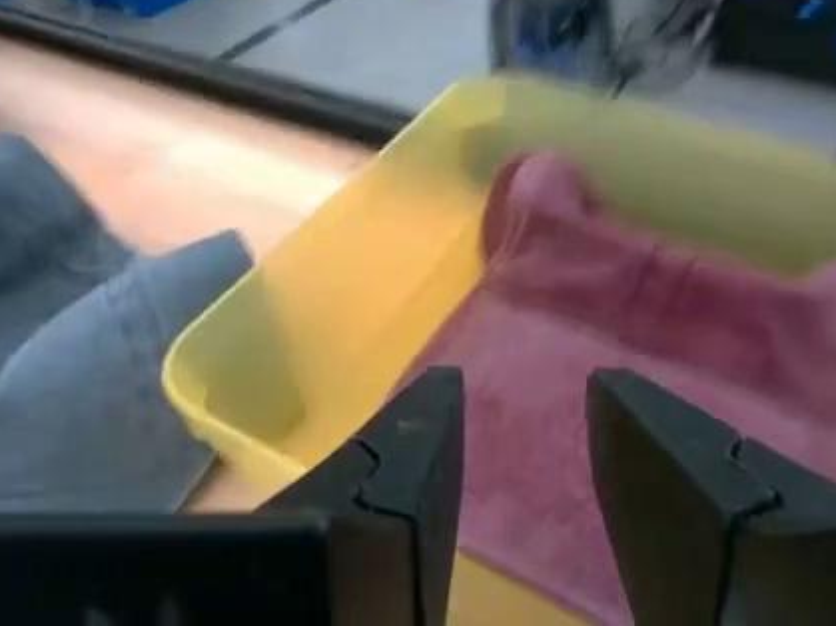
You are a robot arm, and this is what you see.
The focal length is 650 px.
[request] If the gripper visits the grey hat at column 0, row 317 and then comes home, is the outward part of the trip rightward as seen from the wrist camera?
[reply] No
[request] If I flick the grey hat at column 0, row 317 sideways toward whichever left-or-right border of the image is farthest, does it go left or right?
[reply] Right
